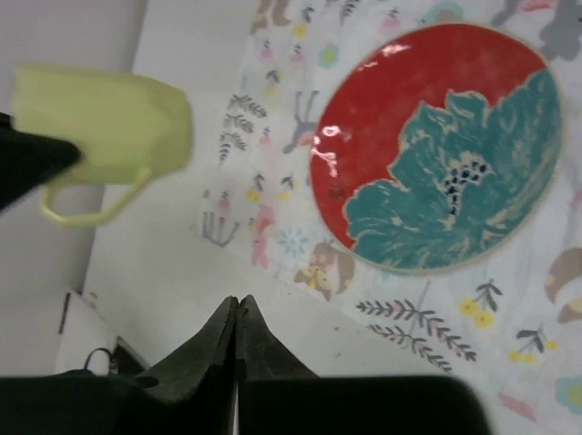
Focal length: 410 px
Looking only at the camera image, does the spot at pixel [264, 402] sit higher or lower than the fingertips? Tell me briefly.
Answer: In the camera image, the spot at pixel [264, 402] appears lower than the fingertips.
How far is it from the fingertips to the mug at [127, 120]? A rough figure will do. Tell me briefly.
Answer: 18 cm from the fingertips.
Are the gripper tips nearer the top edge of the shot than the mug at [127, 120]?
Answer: No.
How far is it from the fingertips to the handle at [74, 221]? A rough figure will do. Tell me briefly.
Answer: 17 cm from the fingertips.
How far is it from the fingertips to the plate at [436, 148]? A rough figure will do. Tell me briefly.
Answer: 28 cm from the fingertips.
